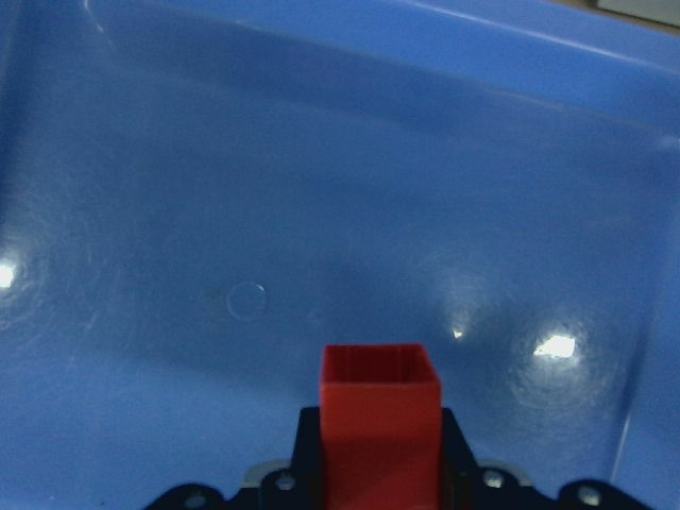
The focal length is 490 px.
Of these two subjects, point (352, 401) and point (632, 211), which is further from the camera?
point (632, 211)

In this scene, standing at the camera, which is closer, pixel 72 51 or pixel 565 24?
pixel 565 24

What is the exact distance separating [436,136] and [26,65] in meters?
0.166

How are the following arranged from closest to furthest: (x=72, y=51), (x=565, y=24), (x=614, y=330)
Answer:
1. (x=565, y=24)
2. (x=72, y=51)
3. (x=614, y=330)

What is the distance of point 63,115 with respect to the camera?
195 millimetres

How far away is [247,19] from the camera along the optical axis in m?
0.196

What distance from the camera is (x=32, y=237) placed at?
19.7 centimetres

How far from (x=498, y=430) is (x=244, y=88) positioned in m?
0.181

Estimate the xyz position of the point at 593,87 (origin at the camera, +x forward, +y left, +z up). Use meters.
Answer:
(0.199, -0.101, 0.068)

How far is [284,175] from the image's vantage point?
203mm

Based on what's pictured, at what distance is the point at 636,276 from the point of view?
21.5 cm

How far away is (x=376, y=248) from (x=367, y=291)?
0.74 inches

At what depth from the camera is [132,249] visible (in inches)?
7.89

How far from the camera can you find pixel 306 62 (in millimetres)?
200

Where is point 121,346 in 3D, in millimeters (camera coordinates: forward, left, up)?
(202, 92, -38)

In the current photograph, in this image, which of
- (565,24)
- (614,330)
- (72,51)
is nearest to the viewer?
(565,24)

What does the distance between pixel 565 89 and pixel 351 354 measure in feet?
0.464

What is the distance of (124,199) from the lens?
199 millimetres

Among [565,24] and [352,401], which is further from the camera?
[565,24]

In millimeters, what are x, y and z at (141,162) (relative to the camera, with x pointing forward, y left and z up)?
(199, 82, 37)

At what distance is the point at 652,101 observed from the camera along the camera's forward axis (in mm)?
200

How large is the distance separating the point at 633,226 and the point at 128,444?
0.235 metres

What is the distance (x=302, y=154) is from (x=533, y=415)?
15.1 centimetres
